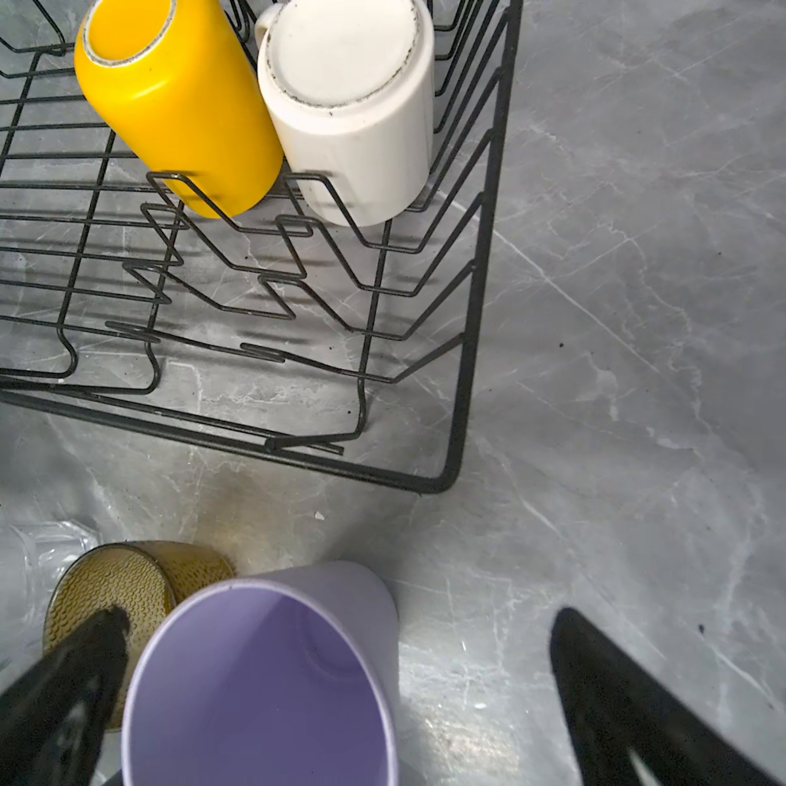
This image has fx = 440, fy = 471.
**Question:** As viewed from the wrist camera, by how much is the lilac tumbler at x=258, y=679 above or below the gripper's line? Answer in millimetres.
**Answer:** down by 113

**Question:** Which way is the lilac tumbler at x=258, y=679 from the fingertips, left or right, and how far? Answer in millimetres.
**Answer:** left by 31

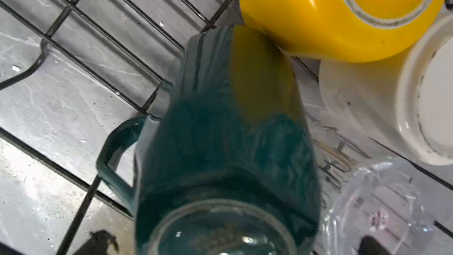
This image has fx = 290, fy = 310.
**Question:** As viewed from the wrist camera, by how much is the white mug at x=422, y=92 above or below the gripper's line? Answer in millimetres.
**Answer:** up by 18

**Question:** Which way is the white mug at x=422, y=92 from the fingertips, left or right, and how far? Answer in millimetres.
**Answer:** right by 101

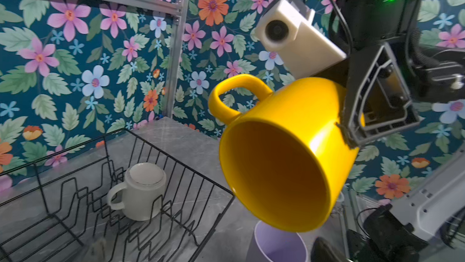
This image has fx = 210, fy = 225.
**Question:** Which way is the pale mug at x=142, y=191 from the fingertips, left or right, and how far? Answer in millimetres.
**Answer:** left by 126

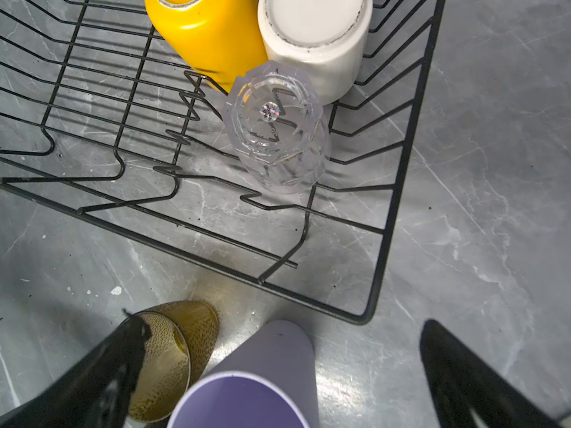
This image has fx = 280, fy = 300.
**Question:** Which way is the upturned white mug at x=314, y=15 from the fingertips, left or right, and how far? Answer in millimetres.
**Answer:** right by 28

